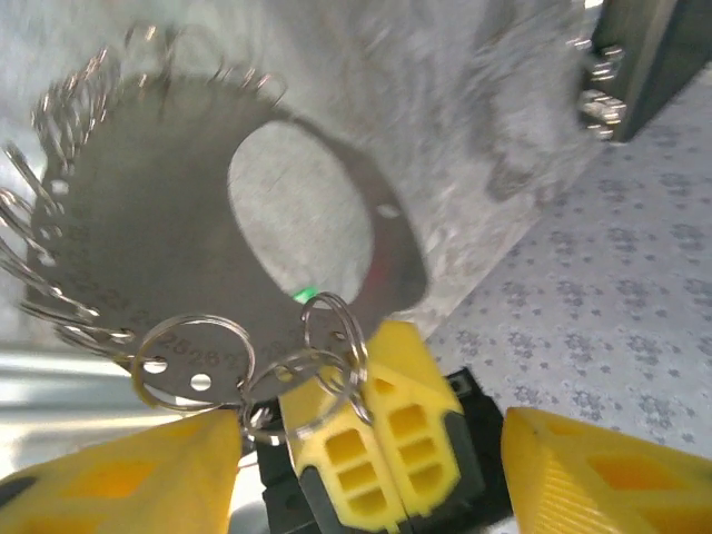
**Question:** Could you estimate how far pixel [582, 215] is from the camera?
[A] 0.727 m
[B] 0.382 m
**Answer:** A

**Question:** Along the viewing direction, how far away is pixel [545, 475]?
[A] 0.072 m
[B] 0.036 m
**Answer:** A

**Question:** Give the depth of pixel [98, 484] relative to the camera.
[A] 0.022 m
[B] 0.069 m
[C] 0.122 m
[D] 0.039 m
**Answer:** B

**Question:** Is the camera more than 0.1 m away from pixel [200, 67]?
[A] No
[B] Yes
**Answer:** B

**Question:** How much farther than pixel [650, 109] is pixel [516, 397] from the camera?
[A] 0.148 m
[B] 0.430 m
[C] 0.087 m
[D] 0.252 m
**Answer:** D

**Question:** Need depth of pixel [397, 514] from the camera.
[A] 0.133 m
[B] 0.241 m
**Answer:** A

